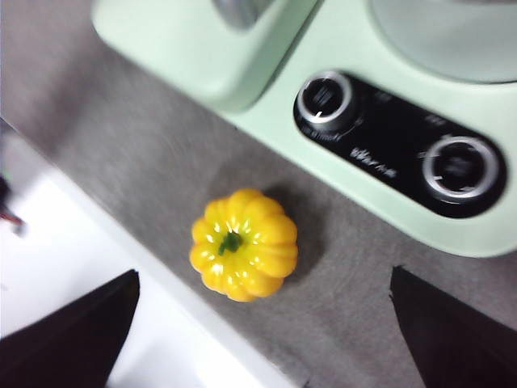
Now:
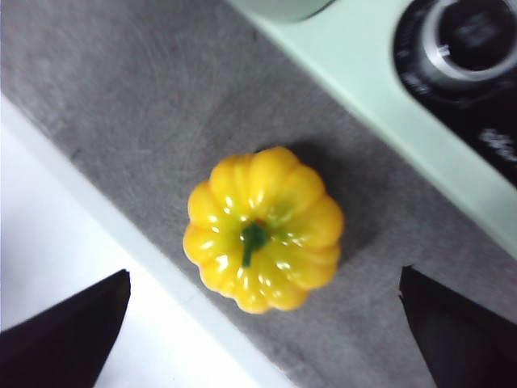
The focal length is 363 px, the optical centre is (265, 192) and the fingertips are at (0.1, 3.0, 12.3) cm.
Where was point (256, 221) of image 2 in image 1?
[232, 232]
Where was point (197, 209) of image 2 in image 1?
[198, 233]
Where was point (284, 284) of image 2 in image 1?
[256, 274]
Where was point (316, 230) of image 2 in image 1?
[272, 233]
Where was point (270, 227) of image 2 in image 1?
[241, 234]
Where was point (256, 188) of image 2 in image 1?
[231, 212]
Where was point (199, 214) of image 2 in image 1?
[200, 236]
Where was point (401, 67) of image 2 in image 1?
[300, 125]
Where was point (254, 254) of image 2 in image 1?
[233, 255]
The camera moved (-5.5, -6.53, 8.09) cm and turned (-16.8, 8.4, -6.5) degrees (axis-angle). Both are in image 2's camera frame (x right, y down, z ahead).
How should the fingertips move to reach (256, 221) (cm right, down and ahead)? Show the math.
Match in image 1: (232, 232)
Lens distortion: small
With the camera's turn undone = (232, 232) rotated by (16.8, -8.4, 6.5) degrees = (178, 117)
Disparity in y = 117 - 221 = -104 px
Pixels from centre = 117 - 192 = -75 px
Depth = (focal length · move down - pixels from centre · move ahead) / disparity = (363 · (-6.53) - (-75) · 8.09) / (-104) = (-2370.39 - (-606.75)) / (-104) = -1763.64 / (-104) = 17.0 cm
Right of the camera = (x - centre x) · depth / focal length = (256 - 265) · 17.0 / 363 = -0.4 cm
Down from the camera = (y - centre y) · depth / focal length = (221 - 192) · 17.0 / 363 = 1.4 cm
From the fingertips = (right, down, depth) - fingertips = (-0.4, 1.4, 17.0) - (0.1, 3.0, 12.3) = (-0.5, -1.6, 4.7) cm
Between the fingers? no
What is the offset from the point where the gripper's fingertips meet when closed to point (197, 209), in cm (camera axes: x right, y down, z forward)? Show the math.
Match in image 1: (198, 233)
Lens distortion: small
With the camera's turn undone = (198, 233) rotated by (16.8, -8.4, 6.5) degrees = (141, 114)
Disparity in y = 114 - 209 = -95 px
Pixels from centre = 114 - 192 = -78 px
Depth = (focal length · move down - pixels from centre · move ahead) / disparity = (363 · (-6.53) - (-78) · 8.09) / (-95) = (-2370.39 - (-631.02)) / (-95) = -1739.37 / (-95) = 18.3 cm
Right of the camera = (x - centre x) · depth / focal length = (197 - 265) · 18.3 / 363 = -3.4 cm
Down from the camera = (y - centre y) · depth / focal length = (209 - 192) · 18.3 / 363 = 0.9 cm
From the fingertips = (right, down, depth) - fingertips = (-3.4, 0.9, 18.3) - (0.1, 3.0, 12.3) = (-3.5, -2.1, 6.0) cm
Between the fingers? no
